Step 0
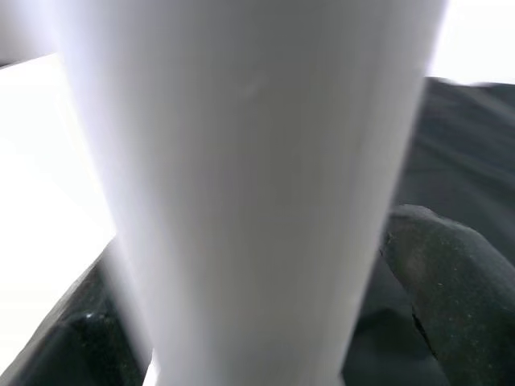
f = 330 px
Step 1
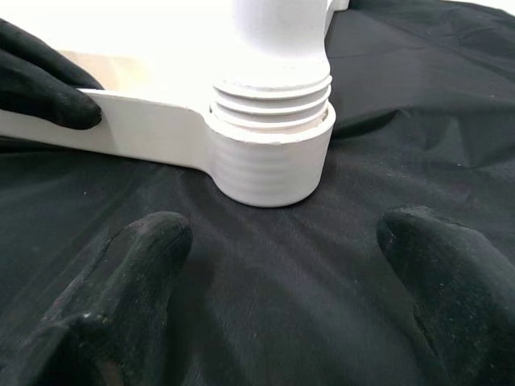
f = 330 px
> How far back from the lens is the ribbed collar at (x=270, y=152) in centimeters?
11.6
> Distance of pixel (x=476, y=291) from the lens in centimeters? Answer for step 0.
6.1
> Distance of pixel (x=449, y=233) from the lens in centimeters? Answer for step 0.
6.6
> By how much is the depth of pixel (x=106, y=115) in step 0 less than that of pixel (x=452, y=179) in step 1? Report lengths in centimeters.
9.4
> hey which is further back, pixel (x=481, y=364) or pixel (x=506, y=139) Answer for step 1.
pixel (x=506, y=139)
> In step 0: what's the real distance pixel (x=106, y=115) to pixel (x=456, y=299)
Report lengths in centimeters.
7.8
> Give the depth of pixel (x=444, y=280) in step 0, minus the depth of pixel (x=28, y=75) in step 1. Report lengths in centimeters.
-6.0
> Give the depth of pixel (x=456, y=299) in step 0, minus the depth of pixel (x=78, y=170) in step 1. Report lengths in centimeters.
-8.7
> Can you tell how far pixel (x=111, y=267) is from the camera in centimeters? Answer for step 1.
6.5
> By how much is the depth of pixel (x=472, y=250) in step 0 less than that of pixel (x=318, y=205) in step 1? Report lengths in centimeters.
7.9
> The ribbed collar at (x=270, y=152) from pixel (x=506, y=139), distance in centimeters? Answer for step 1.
15.0
